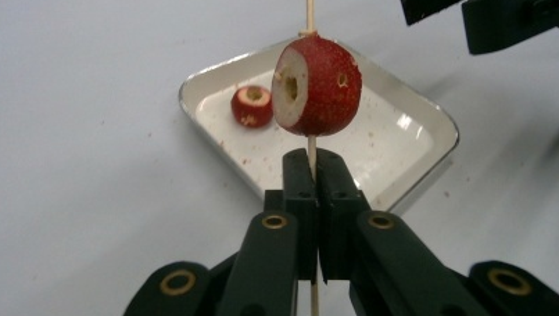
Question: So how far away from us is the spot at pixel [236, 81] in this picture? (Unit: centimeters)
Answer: 22.8cm.

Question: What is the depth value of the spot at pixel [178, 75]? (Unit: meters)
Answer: 0.232m.

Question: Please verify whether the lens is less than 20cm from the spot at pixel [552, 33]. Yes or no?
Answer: No.

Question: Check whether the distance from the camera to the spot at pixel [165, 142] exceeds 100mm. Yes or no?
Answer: Yes.

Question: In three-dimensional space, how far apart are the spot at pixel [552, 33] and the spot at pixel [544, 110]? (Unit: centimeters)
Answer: 18.7cm.

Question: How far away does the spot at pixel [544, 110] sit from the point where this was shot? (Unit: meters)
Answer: 0.265m.

